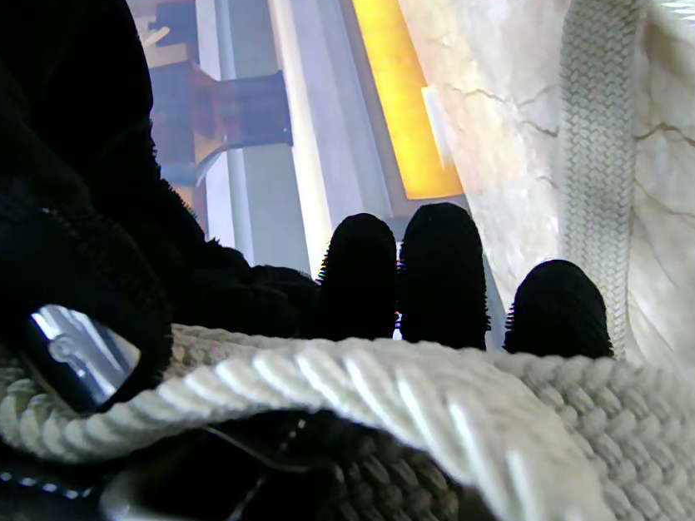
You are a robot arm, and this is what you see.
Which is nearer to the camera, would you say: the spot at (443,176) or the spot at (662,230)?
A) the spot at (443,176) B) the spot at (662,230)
B) the spot at (662,230)
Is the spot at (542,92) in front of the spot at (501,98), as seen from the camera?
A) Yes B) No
A) Yes
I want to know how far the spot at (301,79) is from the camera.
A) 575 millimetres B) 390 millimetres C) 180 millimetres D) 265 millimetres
A) 575 millimetres
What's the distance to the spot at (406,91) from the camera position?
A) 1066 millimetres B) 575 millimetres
B) 575 millimetres
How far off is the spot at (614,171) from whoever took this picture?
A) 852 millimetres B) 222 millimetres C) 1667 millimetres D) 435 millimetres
B) 222 millimetres
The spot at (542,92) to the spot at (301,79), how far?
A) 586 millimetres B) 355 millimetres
B) 355 millimetres
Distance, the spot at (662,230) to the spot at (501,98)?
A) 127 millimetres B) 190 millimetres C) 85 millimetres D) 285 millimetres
B) 190 millimetres
